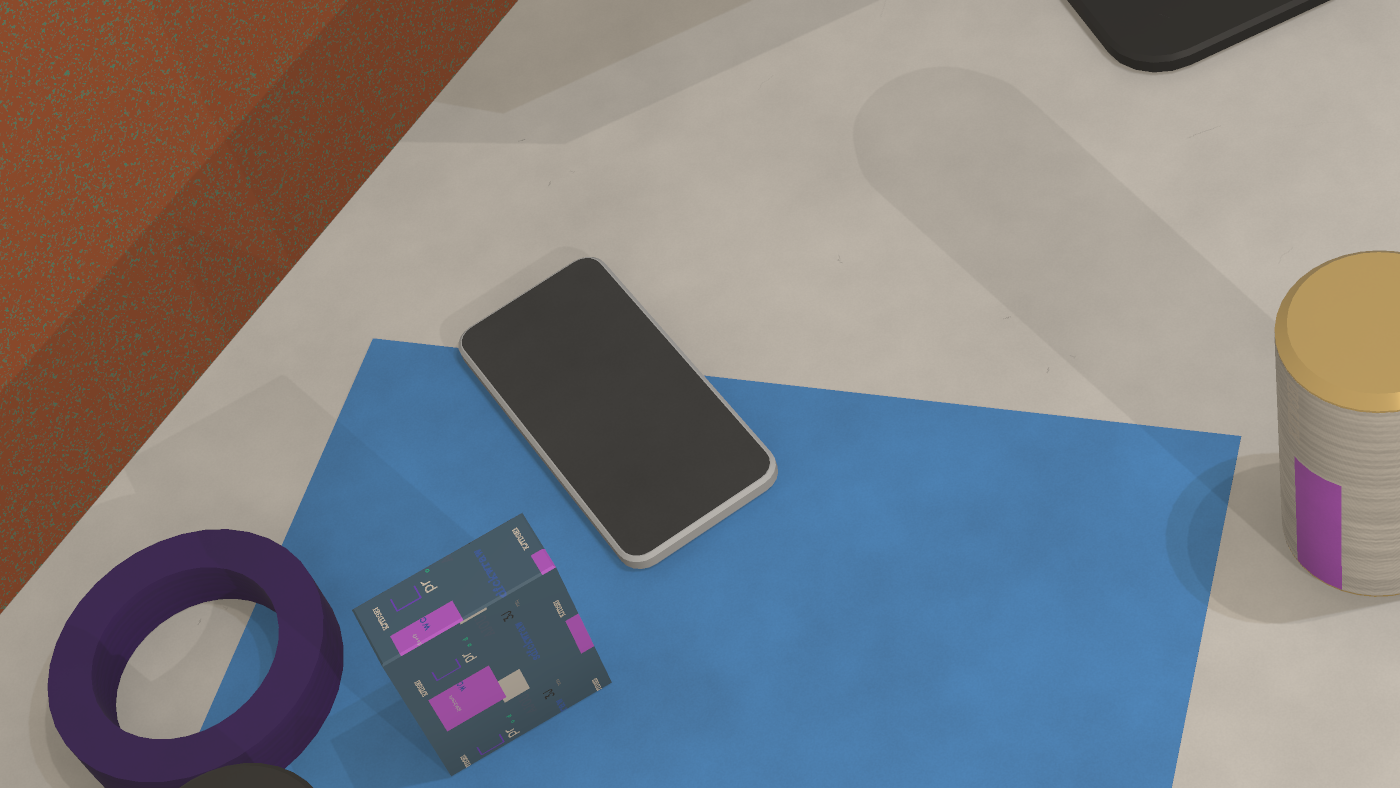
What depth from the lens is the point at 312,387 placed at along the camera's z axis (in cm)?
103.1

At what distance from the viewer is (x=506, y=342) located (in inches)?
39.80

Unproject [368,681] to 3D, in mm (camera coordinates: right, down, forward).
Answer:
(-128, 111, 935)

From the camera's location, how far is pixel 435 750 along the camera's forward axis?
34.86 inches

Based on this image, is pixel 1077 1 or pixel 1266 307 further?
pixel 1077 1

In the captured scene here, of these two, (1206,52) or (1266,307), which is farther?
(1206,52)

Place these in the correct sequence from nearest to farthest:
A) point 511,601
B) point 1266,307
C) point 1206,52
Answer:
point 511,601 < point 1266,307 < point 1206,52

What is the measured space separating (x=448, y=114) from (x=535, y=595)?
332mm

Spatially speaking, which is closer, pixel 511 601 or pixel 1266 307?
pixel 511 601

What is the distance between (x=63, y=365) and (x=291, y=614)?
0.307 meters

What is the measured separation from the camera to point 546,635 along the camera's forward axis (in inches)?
34.28

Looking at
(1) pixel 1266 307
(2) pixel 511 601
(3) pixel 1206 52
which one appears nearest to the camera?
(2) pixel 511 601

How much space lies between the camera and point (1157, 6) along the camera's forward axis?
3.423ft

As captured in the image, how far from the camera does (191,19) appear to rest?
1171 mm

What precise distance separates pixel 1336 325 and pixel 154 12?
0.609 meters

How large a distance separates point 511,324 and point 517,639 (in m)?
0.192

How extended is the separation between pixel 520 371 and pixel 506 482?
0.050 m

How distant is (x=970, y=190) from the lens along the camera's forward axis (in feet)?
3.339

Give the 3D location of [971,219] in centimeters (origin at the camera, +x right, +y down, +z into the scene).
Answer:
(11.3, -7.3, 100.8)

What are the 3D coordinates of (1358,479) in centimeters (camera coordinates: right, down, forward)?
(21.9, 2.8, 80.5)

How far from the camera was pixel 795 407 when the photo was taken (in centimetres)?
97.0

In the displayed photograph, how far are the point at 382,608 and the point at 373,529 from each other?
13.1 cm

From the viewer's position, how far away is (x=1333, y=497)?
82.1cm
